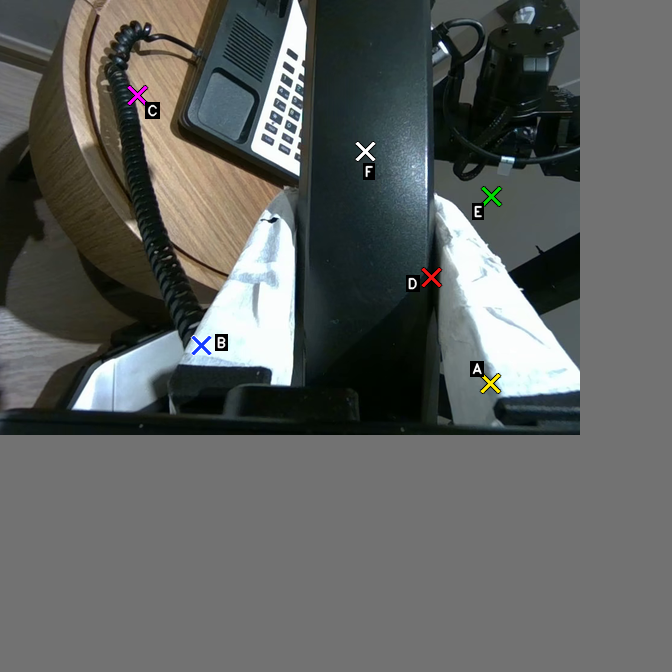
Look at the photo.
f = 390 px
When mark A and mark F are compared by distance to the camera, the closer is mark A.
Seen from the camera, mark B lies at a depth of seven centimetres.
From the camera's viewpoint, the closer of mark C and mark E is mark C.
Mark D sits nine centimetres from the camera.
